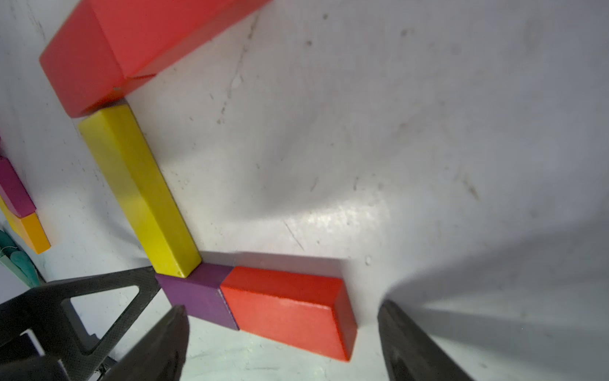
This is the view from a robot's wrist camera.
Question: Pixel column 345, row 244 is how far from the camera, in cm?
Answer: 9.7

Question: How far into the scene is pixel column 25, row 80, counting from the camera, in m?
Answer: 0.144

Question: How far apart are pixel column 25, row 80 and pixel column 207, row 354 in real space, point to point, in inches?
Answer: 9.2

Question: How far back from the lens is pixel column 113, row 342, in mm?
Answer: 163

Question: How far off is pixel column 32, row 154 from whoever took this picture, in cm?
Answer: 19.3

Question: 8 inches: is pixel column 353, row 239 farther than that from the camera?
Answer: no

